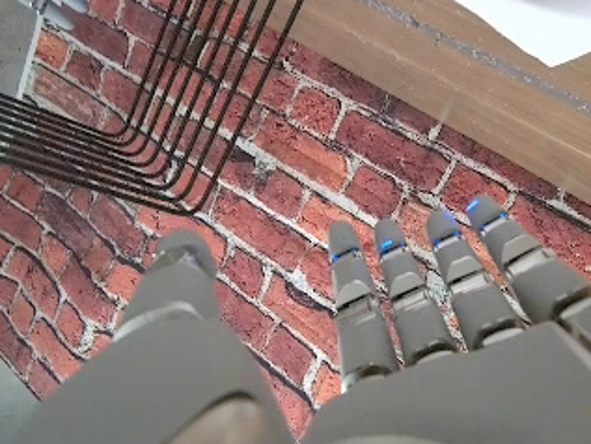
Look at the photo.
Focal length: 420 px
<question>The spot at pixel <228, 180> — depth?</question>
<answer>756 mm</answer>
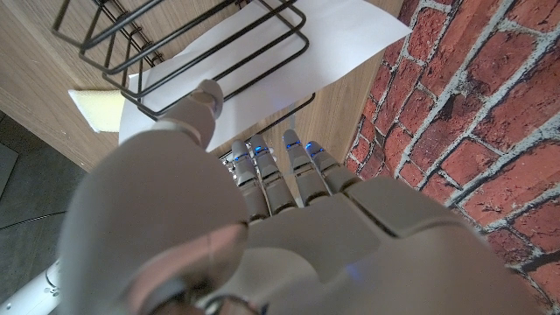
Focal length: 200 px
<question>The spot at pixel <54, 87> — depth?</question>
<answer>290 mm</answer>
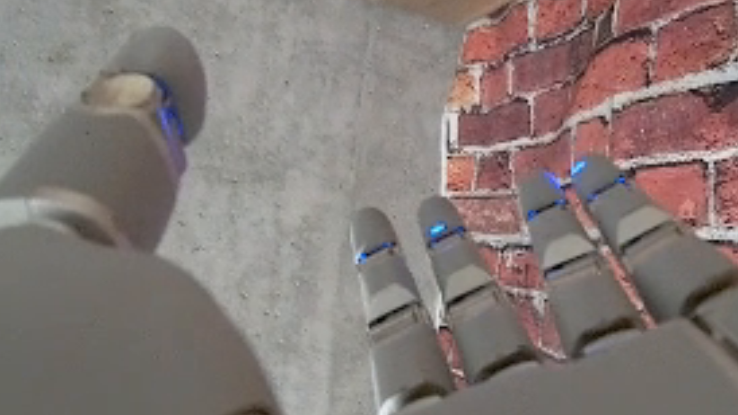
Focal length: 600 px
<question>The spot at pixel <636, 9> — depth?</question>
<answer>641 mm</answer>
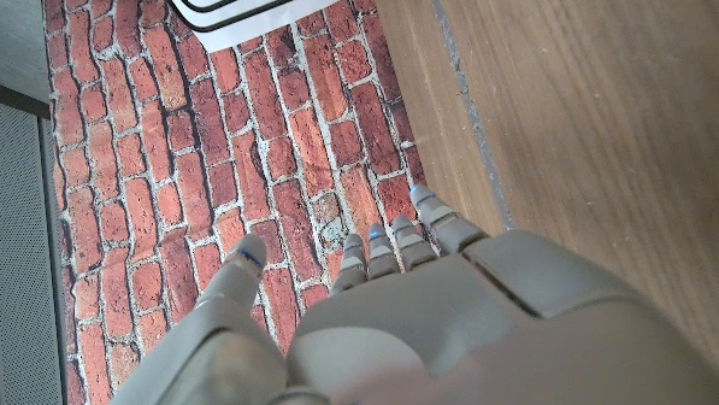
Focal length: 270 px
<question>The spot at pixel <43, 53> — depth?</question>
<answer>999 mm</answer>
